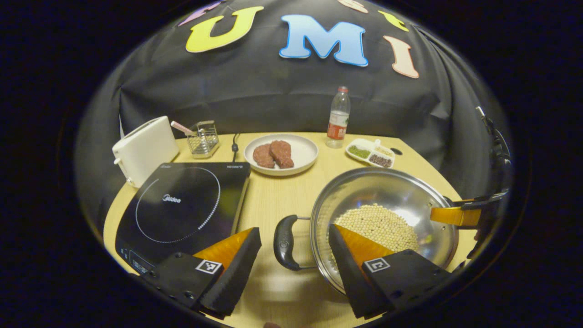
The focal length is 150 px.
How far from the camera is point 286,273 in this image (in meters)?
0.152

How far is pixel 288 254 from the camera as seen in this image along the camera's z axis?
116mm

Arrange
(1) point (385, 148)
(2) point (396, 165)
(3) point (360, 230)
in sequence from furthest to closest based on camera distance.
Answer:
(1) point (385, 148) → (2) point (396, 165) → (3) point (360, 230)

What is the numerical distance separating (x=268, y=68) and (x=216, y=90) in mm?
222

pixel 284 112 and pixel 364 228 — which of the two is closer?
pixel 364 228

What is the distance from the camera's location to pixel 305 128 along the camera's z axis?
1.866 feet

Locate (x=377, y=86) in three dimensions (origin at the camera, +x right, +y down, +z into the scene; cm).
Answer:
(34.4, -35.6, 41.7)

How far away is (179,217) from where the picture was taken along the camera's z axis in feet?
0.539

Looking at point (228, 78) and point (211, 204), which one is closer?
point (211, 204)

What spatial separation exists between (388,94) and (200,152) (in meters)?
0.753

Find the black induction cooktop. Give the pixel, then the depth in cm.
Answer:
[182, 207], 18.3 cm

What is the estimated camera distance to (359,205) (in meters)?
0.239

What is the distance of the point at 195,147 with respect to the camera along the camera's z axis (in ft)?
1.314

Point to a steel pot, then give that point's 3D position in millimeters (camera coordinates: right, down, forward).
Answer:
[387,196], at (190, 69, 236)

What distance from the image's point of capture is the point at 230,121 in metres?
0.536

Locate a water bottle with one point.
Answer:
(338, 118)

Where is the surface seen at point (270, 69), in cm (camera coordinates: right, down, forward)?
(-7.2, -38.6, 40.2)

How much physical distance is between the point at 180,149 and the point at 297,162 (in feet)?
1.613

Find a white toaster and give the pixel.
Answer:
(143, 148)

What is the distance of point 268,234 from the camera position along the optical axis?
211 millimetres

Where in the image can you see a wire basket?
(202,136)

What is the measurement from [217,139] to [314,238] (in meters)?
0.471
